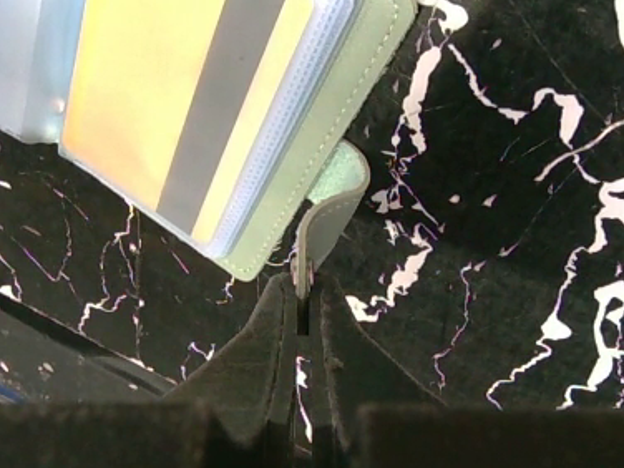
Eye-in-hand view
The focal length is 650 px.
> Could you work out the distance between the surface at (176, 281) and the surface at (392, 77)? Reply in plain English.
Close to 11.1 centimeters.
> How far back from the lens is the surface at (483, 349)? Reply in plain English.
It's about 17.9 centimeters away.
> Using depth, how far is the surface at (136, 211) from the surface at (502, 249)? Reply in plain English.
They're about 11.6 centimeters apart.
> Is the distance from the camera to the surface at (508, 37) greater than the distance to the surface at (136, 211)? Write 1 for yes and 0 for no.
0
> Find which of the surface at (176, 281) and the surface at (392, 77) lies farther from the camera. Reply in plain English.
I think the surface at (176, 281).
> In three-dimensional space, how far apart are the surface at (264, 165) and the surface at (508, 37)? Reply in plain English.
Looks like 6.6 centimeters.
